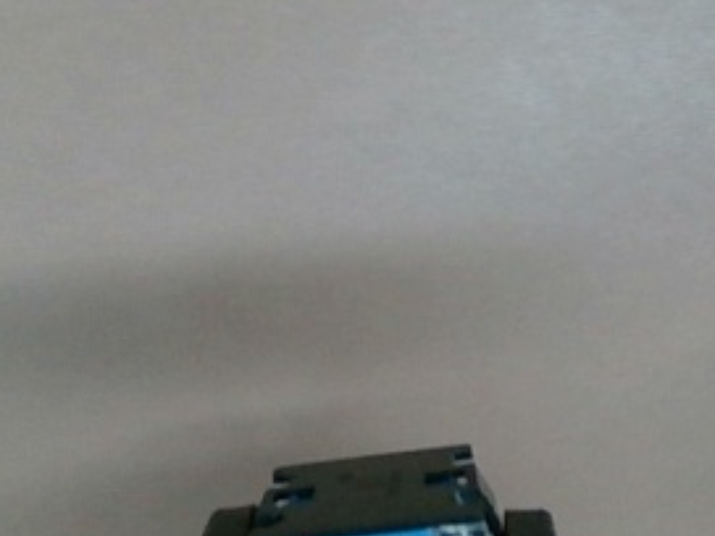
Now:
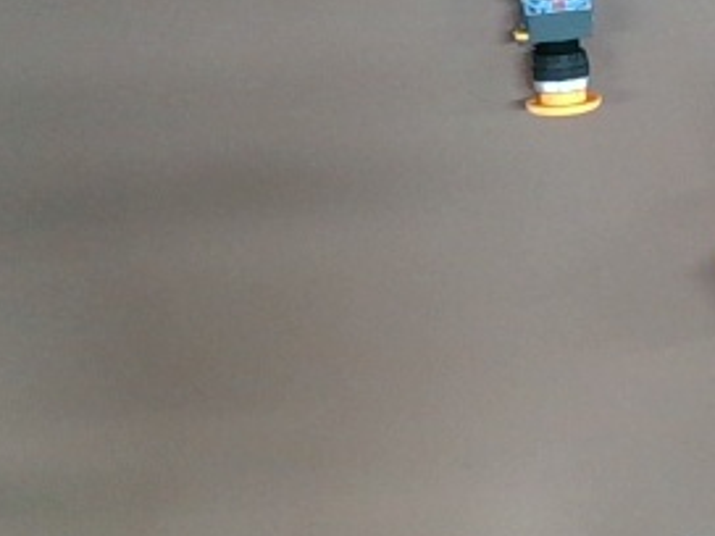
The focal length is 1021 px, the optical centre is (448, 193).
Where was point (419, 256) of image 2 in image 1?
out of view
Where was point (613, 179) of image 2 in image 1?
out of view
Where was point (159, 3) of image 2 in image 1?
out of view
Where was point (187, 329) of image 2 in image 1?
out of view
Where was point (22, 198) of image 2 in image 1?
out of view
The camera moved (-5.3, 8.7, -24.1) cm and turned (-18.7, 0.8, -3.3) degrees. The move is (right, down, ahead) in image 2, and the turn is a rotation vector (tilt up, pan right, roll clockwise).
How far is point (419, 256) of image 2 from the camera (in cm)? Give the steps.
Match in image 1: out of view, so can't triangulate
Depth by eye ≈ 56.8 cm
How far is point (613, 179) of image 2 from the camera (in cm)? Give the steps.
Match in image 1: out of view, so can't triangulate
Depth by eye ≈ 55.6 cm
